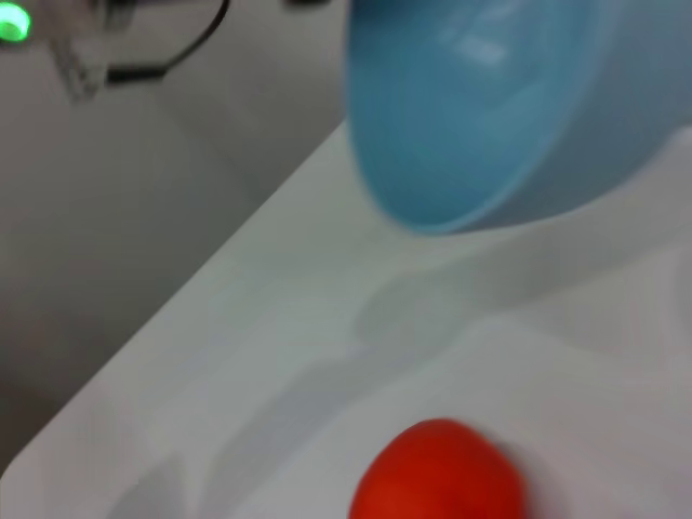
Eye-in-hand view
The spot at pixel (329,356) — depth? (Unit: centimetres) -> ~45.2 centimetres
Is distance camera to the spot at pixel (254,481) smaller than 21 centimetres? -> no
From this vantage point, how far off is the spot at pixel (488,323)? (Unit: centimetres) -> ~38.9 centimetres
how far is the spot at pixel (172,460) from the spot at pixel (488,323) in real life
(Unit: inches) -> ~9.8 inches
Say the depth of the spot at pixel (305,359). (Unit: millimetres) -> ~464 millimetres
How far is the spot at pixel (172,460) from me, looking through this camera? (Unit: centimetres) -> ~47.3 centimetres
